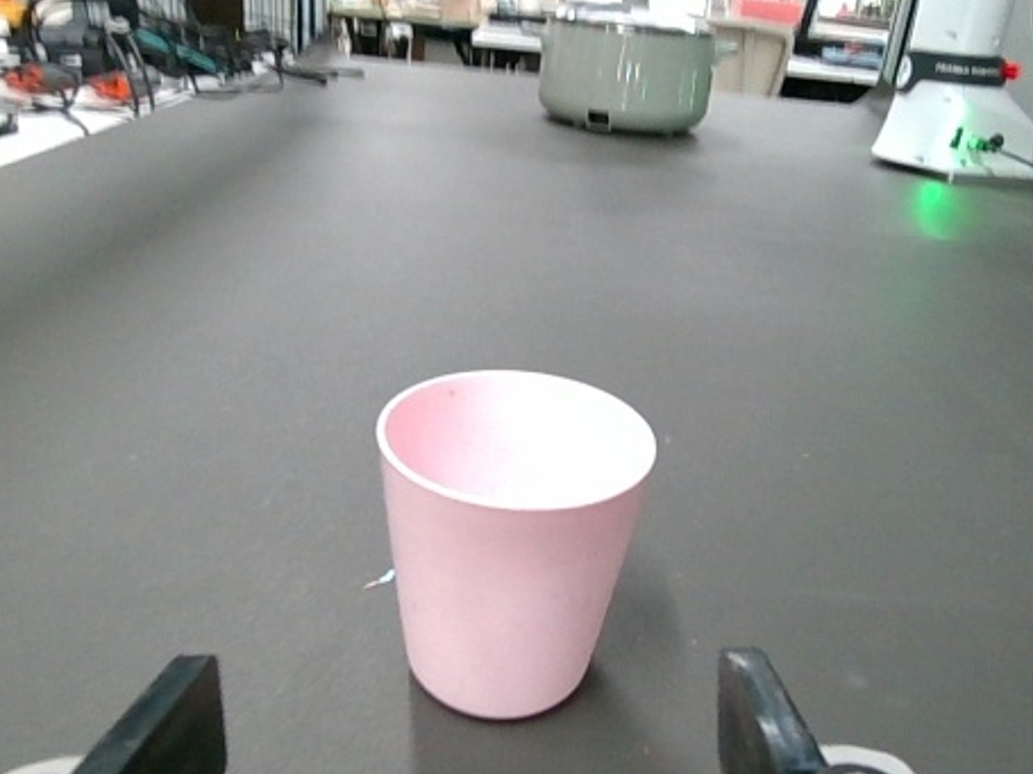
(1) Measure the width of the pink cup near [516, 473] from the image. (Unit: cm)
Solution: 6.4
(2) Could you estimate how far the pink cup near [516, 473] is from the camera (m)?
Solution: 0.281
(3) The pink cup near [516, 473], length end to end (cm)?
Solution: 10.1
